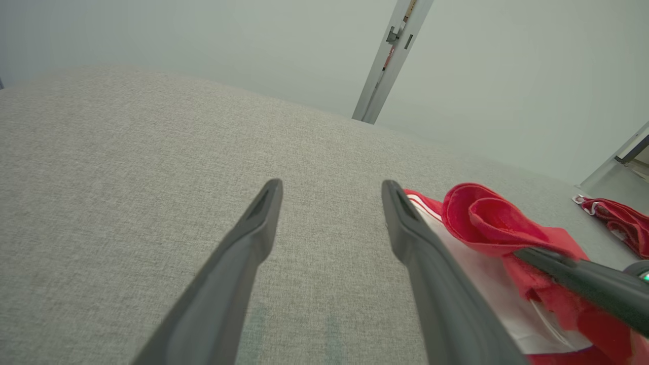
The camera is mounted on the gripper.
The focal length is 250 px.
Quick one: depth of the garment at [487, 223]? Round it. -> 7 inches
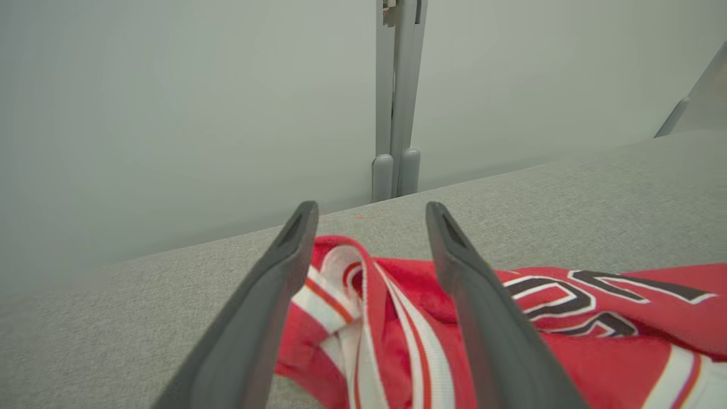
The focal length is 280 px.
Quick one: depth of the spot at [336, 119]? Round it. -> 18 inches
